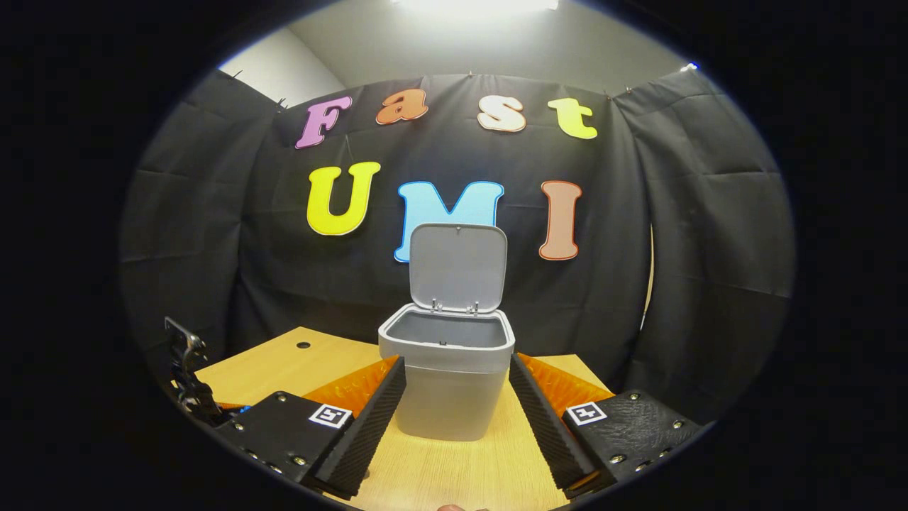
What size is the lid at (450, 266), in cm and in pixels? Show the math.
True size ≈ 19.1 cm
Opposite edges: (409, 265), (505, 269)
Apparent size = √((505 − 409)² + (269 − 265)²) = 96 px
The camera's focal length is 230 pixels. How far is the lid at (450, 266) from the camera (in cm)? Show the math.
Depth = focal length × true size / apparent size = 230 × 19.1 / 96 = 45.8 cm
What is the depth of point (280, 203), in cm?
70.9
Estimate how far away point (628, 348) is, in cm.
63.9
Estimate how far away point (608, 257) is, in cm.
68.3
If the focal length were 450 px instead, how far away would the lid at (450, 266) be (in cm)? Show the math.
Depth = focal length × true size / apparent size = 450 × 19.1 / 96 = 89.5 cm
